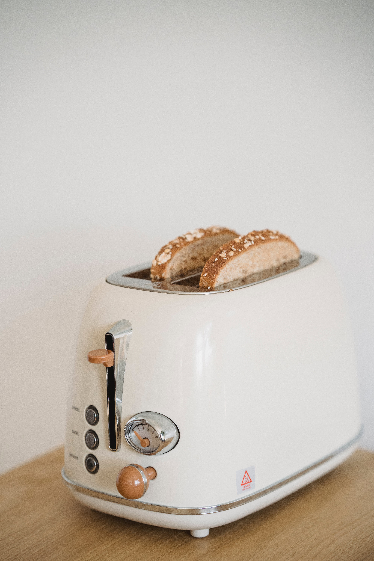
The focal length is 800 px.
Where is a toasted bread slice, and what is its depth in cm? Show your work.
Pixel: (248, 257)
Opposite edges: (200, 276), (291, 240)
Apparent span = sqrt((291 - 200)^2 + (276 - 240)^2) = 98 px
Actual span ≈ 9.5 cm
Distance = focal length * actual span / apparent span = 800 * 9.5 / 98 = 77.6 cm
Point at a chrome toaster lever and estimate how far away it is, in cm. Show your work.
Pixel: (114, 375)
Opposite edges: (112, 450), (118, 321)
Apparent span = sqrt((118 - 112)^2 + (450 - 321)^2) = 129 px
Actual span ≈ 11.4 cm
Distance = focal length * actual span / apparent span = 800 * 11.4 / 129 = 70.7 cm
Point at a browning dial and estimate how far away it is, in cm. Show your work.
Pixel: (151, 433)
Opposite edges: (124, 429), (179, 437)
Apparent span = sqrt((179 - 124)^2 + (437 - 429)^2) = 56 px
Actual span ≈ 4.7 cm
Distance = focal length * actual span / apparent span = 800 * 4.7 / 56 = 67.1 cm
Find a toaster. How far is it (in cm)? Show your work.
Pixel: (209, 395)
Opposite edges: (66, 453), (351, 334)
Apparent span = sqrt((351 - 66)^2 + (453 - 334)^2) = 309 px
Actual span ≈ 27.6 cm
Distance = focal length * actual span / apparent span = 800 * 27.6 / 309 = 71.5 cm
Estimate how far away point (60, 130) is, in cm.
99.9
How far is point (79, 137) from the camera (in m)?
1.019
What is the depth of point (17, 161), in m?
0.963
